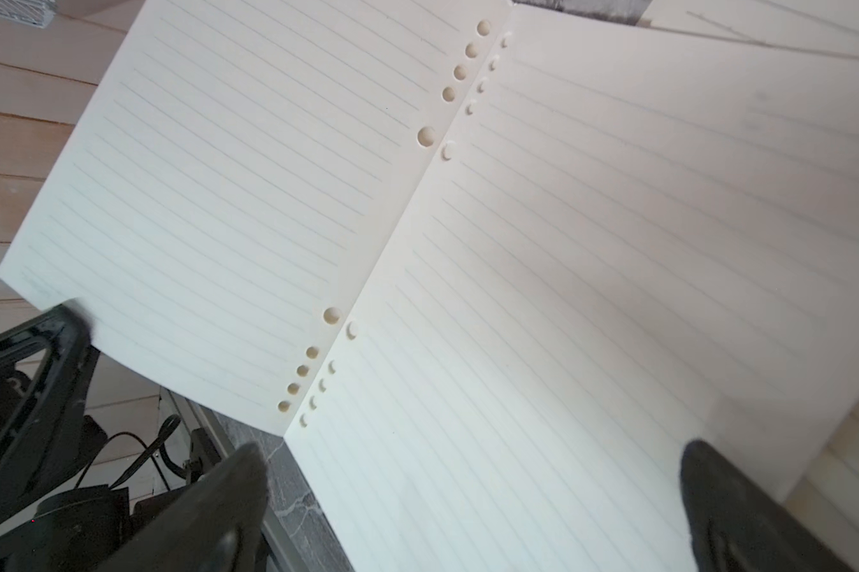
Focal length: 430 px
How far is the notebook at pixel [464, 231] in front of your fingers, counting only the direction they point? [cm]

9.5

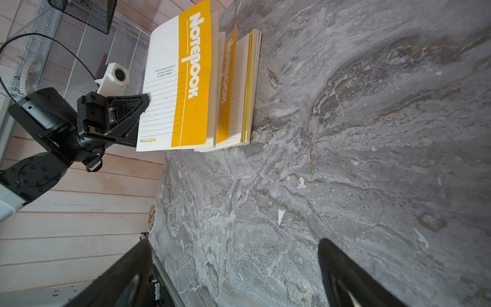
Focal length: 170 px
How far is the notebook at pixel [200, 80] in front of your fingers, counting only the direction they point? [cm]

19.1

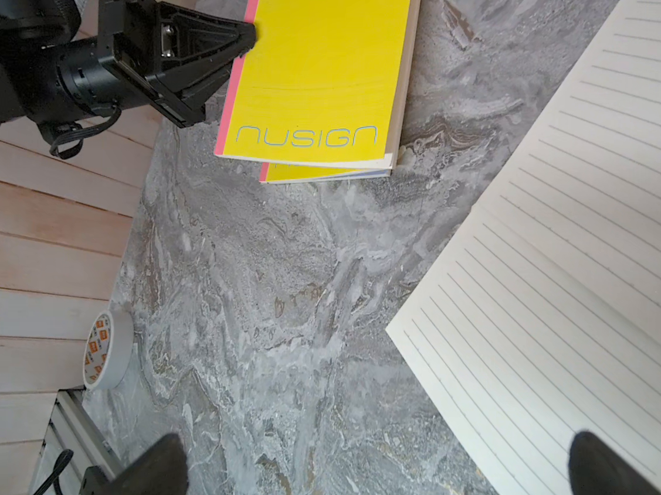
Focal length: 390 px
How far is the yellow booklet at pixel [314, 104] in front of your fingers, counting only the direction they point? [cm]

23.0

